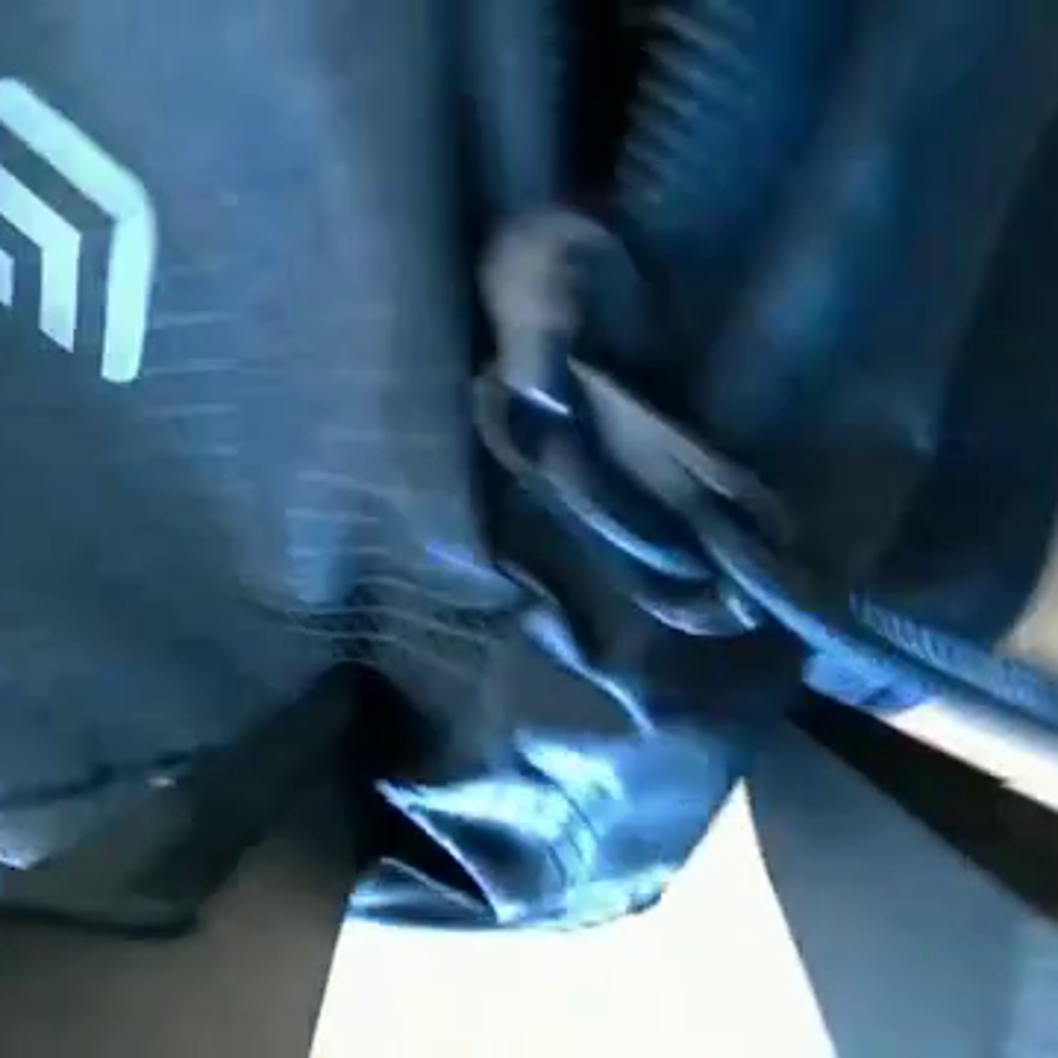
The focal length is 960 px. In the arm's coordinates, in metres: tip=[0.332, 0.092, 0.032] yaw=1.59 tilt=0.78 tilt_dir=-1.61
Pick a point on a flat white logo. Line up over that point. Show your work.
Flat white logo: pixel (66, 254)
Spot straight below the gripper: (567, 703)
Gap right in the image: about -0.036 m
Gap up in the image: about 0.050 m
Image right, in the arm's axes = (cos(yaw), sin(yaw)) = (cos(1.59), sin(1.59)) = (-0.019, 1.000)
Image up, in the arm's axes = (-sin(yaw), cos(yaw)) = (-1.000, -0.019)
Move = gap right * image right + gap up * image up = -0.036 * (-0.019, 1.000) + 0.050 * (-1.000, -0.019) = (-0.049, -0.037) m
New position = tip + move = (0.332, 0.092) + (-0.049, -0.037) = (0.283, 0.055) m
Distance to move = sqrt((-0.049)^2 + (-0.037)^2) = 0.061 m
Lined up before moving (within 0.02 m)? 0.061 >= 0.02, so no
